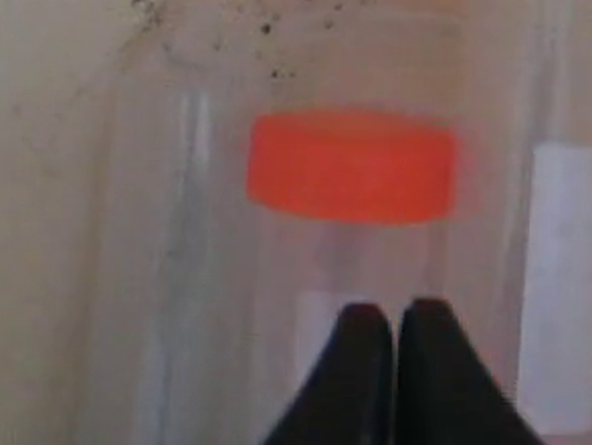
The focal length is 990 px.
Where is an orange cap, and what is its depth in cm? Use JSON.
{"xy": [356, 166], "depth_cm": 15.6}
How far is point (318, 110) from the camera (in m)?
0.18
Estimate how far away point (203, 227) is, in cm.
18.3
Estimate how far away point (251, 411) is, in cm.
18.8
